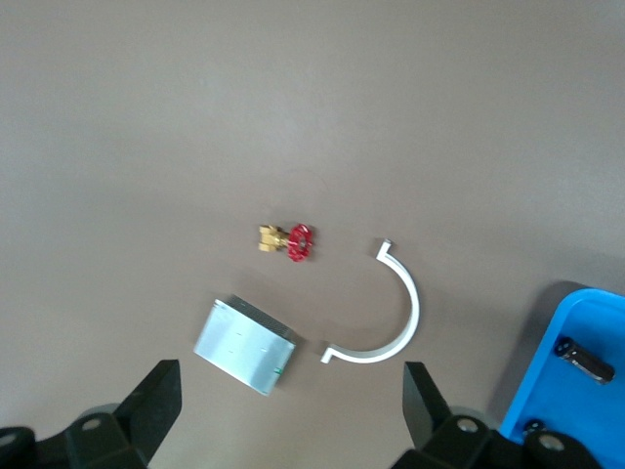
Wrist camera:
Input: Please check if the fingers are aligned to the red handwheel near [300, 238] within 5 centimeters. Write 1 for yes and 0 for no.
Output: 1
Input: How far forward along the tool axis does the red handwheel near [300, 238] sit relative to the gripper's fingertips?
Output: Along where the gripper points, the separation between its tips and the red handwheel near [300, 238] is 13.6 inches.
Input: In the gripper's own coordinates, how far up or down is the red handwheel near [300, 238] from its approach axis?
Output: The up/down move of the end effector in its own frame that lines it up with the red handwheel near [300, 238] is 1.2 inches up.
